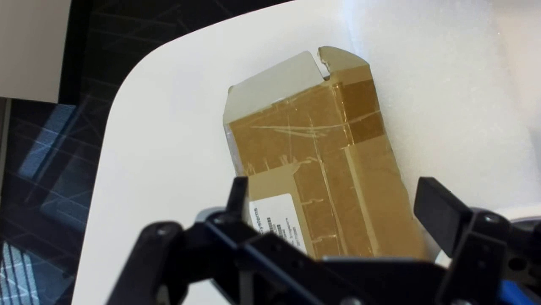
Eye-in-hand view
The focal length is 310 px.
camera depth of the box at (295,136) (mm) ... 257
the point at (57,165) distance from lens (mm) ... 1530
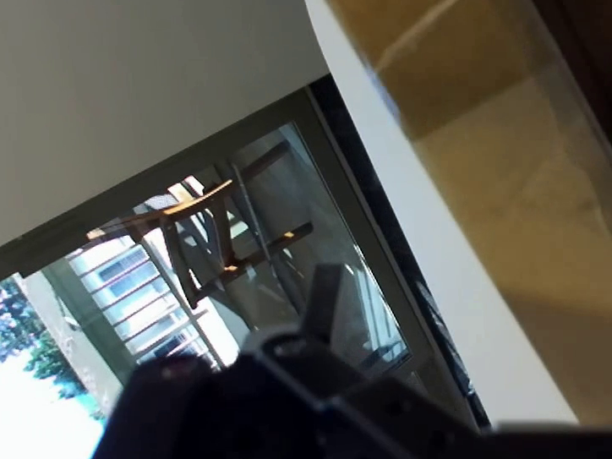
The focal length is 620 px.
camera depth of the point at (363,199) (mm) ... 2561
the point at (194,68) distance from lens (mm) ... 1526
